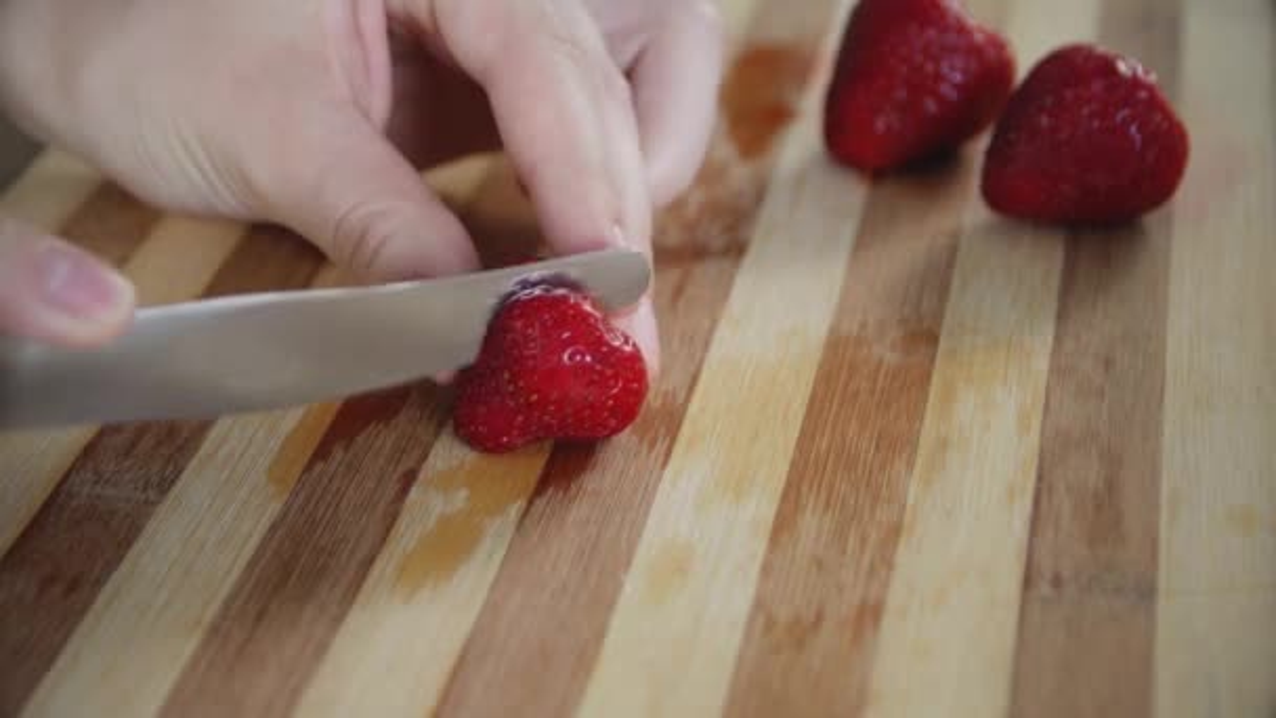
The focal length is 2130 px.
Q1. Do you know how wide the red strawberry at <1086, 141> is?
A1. It measures about 0.032 m.

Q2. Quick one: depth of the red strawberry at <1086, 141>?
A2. Somewhere near 0.377 m.

